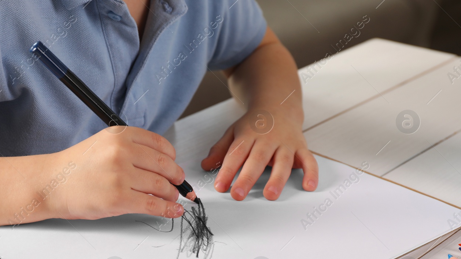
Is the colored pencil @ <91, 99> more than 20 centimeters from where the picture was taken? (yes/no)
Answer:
Yes
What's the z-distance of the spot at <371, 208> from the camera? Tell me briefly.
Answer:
Estimated at 45 centimeters.
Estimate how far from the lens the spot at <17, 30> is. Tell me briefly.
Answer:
46 centimeters.
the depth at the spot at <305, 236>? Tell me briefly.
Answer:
Approximately 42 centimeters.
